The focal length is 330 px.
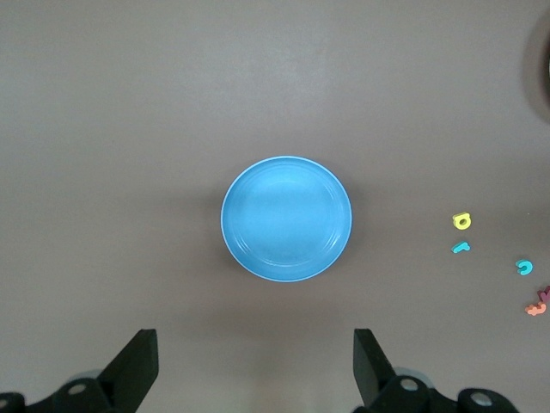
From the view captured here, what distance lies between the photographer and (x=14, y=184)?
512 millimetres

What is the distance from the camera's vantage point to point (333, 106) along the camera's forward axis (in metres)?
0.489

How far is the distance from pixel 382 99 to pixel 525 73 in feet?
0.684

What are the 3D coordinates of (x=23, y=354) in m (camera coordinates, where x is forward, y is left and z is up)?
(0.583, 0.448, -0.255)

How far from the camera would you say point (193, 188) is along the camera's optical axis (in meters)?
0.515

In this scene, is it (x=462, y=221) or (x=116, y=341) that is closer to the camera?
(x=462, y=221)

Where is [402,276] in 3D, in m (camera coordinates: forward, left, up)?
(0.554, -0.208, -0.111)

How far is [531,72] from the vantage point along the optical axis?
479 millimetres

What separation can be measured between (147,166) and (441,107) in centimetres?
45.0

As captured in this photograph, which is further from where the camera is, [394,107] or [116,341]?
[116,341]

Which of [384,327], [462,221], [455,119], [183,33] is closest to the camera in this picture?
[183,33]

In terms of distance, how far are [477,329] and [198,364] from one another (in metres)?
0.496

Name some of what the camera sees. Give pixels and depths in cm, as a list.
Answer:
- blue plate (286, 218): 52.4 cm

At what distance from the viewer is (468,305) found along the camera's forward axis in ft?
1.863

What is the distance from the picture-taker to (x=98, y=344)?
57.9 cm

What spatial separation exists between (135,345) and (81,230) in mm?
475

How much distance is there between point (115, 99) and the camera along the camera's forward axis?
19.02 inches

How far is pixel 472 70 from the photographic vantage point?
1.568ft
